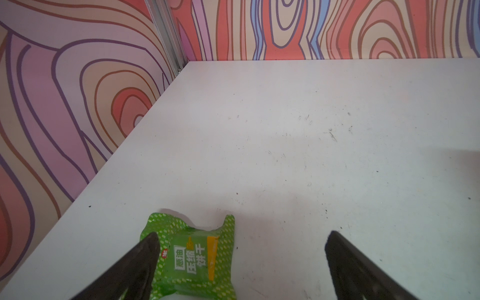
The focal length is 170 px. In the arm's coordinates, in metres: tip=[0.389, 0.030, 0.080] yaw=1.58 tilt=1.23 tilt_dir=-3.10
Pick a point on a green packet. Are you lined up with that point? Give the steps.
Green packet: at (192, 257)
Where the gripper would land if lowered straight down: (247, 270)
Offset right in the picture: about -0.045 m
Offset up in the picture: about 0.007 m
Picture right, in the arm's axes = (cos(yaw), sin(yaw)) = (cos(1.58), sin(1.58)) = (-0.009, 1.000)
Picture up, in the arm's axes = (-sin(yaw), cos(yaw)) = (-1.000, -0.009)
Move = offset right * picture right + offset up * picture up = -0.045 * (-0.009, 1.000) + 0.007 * (-1.000, -0.009) = (-0.007, -0.045) m
Goal = tip + move = (0.389, 0.030) + (-0.007, -0.045) = (0.382, -0.015) m
Length of the move = sqrt((-0.007)^2 + (-0.045)^2) = 0.046 m
Lined up (within 0.02 m)? 0.046 >= 0.02, so no
